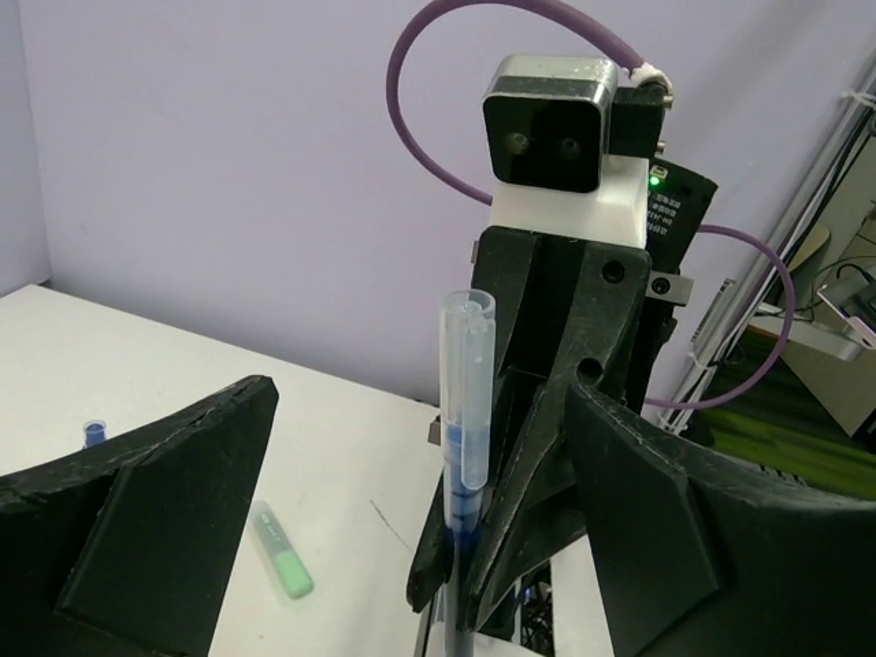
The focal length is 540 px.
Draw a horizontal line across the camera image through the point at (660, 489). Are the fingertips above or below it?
above

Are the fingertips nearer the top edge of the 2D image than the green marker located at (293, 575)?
yes

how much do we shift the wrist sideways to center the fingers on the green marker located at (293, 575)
left by 133 mm

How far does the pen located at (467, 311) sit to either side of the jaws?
right by 12 mm

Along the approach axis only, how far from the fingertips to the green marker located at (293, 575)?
63 mm

